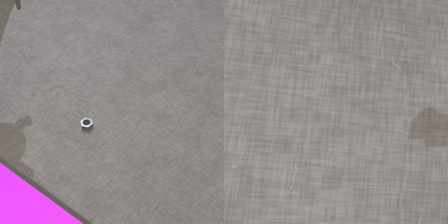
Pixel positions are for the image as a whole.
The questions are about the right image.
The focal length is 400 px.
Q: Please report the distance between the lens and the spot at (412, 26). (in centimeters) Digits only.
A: 34.1
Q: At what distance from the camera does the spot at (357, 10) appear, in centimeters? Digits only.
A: 34.4
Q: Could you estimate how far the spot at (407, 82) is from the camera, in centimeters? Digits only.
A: 33.2
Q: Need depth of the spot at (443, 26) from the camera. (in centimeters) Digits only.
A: 34.1
